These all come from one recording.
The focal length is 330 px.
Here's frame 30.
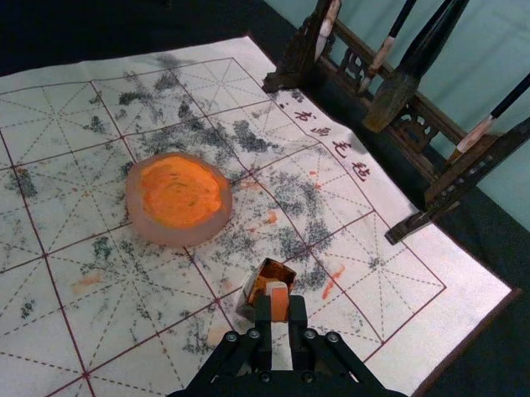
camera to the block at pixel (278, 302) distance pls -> 156 mm
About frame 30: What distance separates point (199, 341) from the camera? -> 242 mm
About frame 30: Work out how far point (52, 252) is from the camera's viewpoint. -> 259 mm
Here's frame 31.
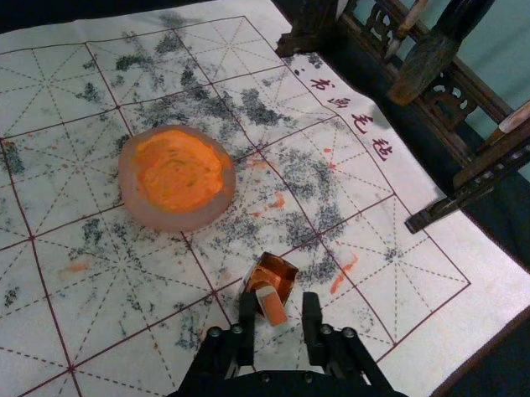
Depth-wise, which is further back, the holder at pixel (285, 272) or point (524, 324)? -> point (524, 324)
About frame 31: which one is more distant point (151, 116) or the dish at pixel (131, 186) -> point (151, 116)
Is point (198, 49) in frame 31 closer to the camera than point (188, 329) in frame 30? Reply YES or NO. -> NO
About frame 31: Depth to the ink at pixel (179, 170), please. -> 273 mm
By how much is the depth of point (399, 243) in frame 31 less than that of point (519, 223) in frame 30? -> 102 mm
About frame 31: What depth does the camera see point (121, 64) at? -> 340 mm
